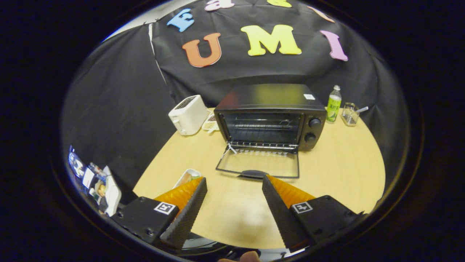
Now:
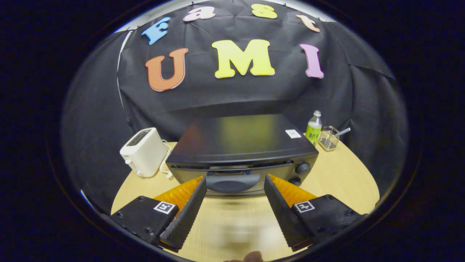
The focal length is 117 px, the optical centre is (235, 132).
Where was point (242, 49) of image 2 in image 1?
[269, 33]
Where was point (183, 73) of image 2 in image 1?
[219, 52]
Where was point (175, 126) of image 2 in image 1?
[215, 95]
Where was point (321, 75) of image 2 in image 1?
[345, 58]
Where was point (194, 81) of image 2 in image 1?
[230, 58]
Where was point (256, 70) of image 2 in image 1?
[284, 50]
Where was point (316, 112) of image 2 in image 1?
[335, 87]
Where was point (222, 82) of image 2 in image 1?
[255, 59]
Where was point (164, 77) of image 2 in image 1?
[202, 56]
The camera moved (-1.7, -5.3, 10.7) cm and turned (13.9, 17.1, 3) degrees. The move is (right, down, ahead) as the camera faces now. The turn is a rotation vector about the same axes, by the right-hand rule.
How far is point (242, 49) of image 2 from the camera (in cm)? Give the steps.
Same point in image 1: (269, 33)
Lens distortion: too large to triangulate
Depth ≈ 52.2 cm
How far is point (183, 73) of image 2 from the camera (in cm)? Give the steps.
Same point in image 1: (219, 52)
Lens distortion: too large to triangulate
Depth ≈ 55.6 cm
